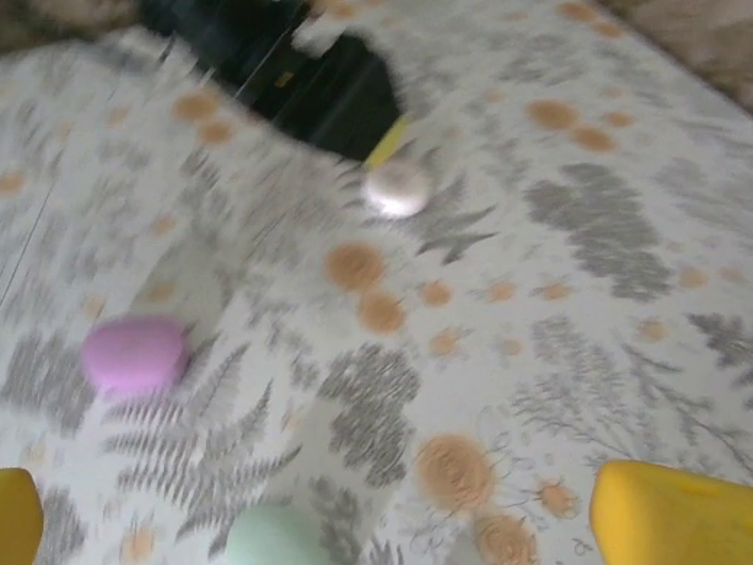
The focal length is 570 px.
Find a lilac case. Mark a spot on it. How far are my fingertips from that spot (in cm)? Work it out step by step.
Where the fingertips would meet: pixel (316, 493), depth ≈ 9.3 cm
Lilac case: pixel (134, 355), depth ≈ 32.1 cm
Ahead = object depth − fingertip depth = 32.1 − 9.3 = 22.8 cm
Right of the fingertips ≈ -10.0 cm
Down from the fingertips ≈ 0.9 cm
Total distance = √(ahead² + right² + down²) = √(22.8² + (-10.0)² + 0.9²) = 24.9 cm
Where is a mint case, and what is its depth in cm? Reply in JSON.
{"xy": [280, 562], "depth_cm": 25.8}
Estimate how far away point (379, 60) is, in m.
0.27
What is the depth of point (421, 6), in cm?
59.0
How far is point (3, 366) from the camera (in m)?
0.34
